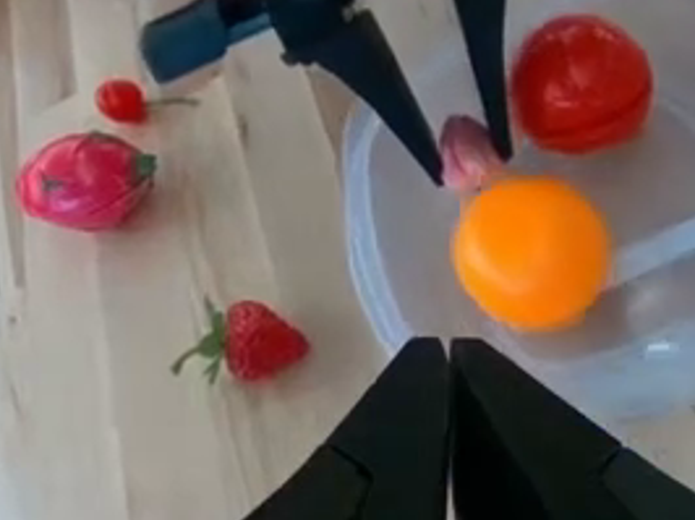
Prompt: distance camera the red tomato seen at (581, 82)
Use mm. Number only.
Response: 303

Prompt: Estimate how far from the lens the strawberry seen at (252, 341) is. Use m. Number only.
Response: 0.341

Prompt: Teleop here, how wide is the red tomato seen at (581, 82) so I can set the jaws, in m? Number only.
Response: 0.051

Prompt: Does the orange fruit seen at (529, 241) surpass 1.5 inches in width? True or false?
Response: true

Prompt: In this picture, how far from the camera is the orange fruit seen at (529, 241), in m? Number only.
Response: 0.286

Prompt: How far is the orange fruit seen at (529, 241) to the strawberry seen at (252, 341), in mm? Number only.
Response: 123

